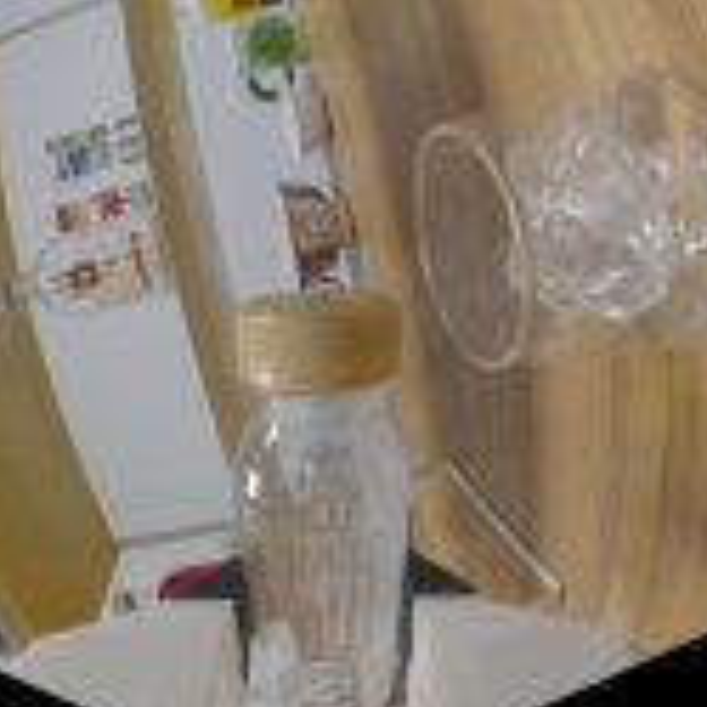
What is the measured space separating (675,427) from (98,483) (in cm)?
238.1

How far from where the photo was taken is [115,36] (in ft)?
5.262

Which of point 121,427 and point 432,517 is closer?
point 432,517

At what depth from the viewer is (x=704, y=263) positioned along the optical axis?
0.318 ft

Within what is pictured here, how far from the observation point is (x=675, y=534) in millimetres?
155

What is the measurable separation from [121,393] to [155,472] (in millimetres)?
404

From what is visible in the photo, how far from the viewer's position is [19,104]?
158.1 centimetres

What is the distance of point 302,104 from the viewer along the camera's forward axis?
0.551 m

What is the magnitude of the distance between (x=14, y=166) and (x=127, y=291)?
2133mm

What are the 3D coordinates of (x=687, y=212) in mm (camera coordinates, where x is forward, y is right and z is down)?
(93, 80, -31)

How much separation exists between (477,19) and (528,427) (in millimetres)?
223

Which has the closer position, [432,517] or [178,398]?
[432,517]

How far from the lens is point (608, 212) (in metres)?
0.094

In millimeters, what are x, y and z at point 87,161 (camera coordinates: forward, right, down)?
(1719, -1091, -785)

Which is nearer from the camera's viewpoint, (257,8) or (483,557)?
(483,557)

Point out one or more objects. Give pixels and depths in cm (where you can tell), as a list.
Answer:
- wooden table [613, 19]: 11.6 cm
- clear bottle [319, 528]
- tan cap [319, 342]: 8.8 cm
- clear glass [579, 229]
- two-tier wooden shelf [161, 104]: 15.6 cm

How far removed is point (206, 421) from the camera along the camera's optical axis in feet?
6.828

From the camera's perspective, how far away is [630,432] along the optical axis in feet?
0.590
